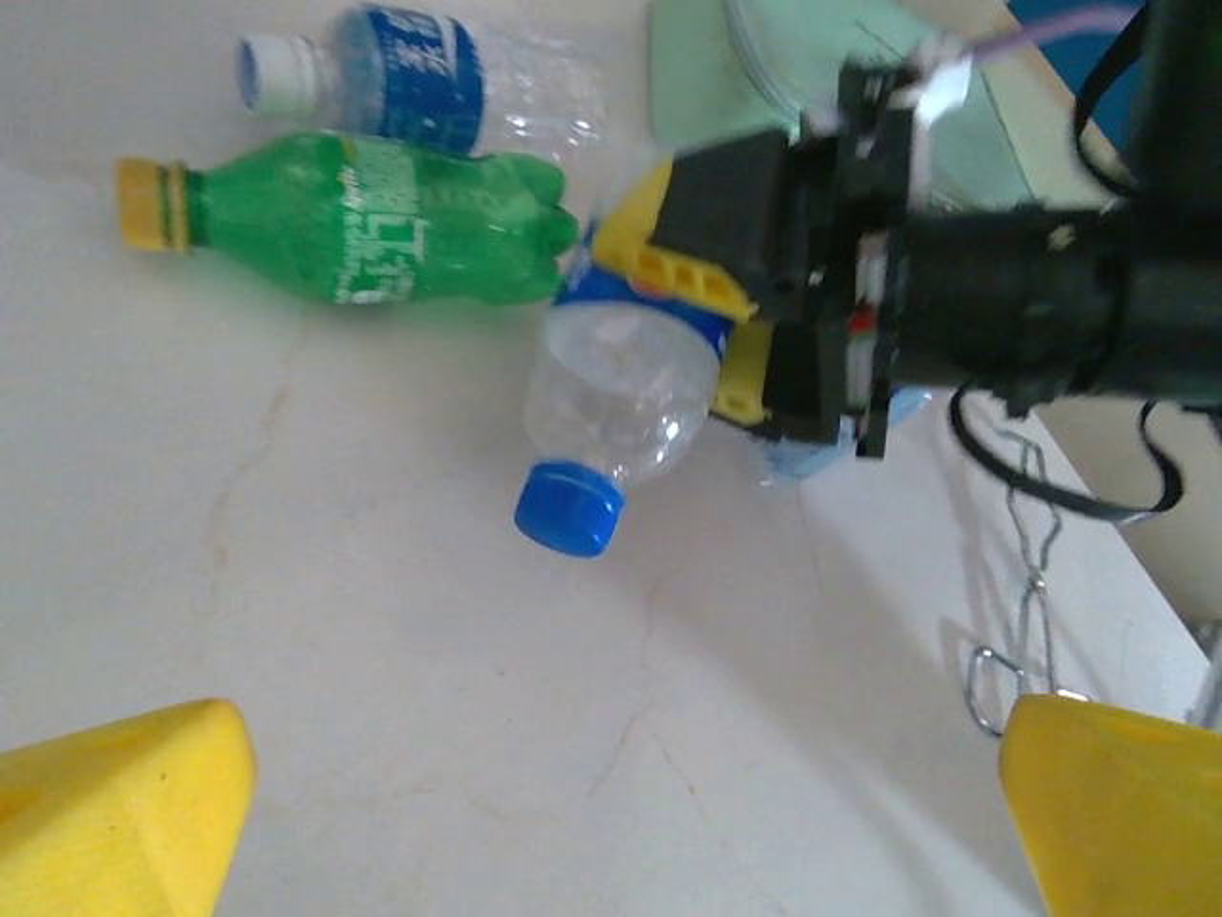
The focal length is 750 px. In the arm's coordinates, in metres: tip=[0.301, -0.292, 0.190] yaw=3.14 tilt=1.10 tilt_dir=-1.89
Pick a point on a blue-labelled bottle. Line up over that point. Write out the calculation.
Blue-labelled bottle: at (411, 65)
Where the gripper would land: (325, 847)
Error right in the image: about -0.033 m (measured parallel to the ground, though from here the point appears right of the landing spot)
Error up in the image: about 0.270 m
Image right, in the arm's axes = (cos(yaw), sin(yaw)) = (cos(3.14), sin(3.14)) = (-1.000, 0.002)
Image up, in the arm's axes = (-sin(yaw), cos(yaw)) = (-0.002, -1.000)
Move = error right * image right + error up * image up = -0.033 * (-1.000, 0.002) + 0.270 * (-0.002, -1.000) = (0.032, -0.270) m
New position = tip + move = (0.301, -0.292) + (0.032, -0.270) = (0.333, -0.562) m
Length of the move = sqrt(0.032^2 + (-0.270)^2) = 0.272 m
Lined up before moving (within 0.02 m)? 0.272 >= 0.02, so no
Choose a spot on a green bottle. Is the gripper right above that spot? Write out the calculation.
Green bottle: at (384, 228)
Where the gripper would land: (325, 847)
Error right in the image: about -0.028 m (measured parallel to the ground, though from here the point appears right of the landing spot)
Error up in the image: about 0.190 m
Image right, in the arm's axes = (cos(yaw), sin(yaw)) = (cos(3.14), sin(3.14)) = (-1.000, 0.002)
Image up, in the arm's axes = (-sin(yaw), cos(yaw)) = (-0.002, -1.000)
Move = error right * image right + error up * image up = -0.028 * (-1.000, 0.002) + 0.190 * (-0.002, -1.000) = (0.028, -0.190) m
New position = tip + move = (0.301, -0.292) + (0.028, -0.190) = (0.329, -0.482) m
Length of the move = sqrt(0.028^2 + (-0.190)^2) = 0.192 m
Lined up (within 0.02 m)? 0.192 >= 0.02, so no
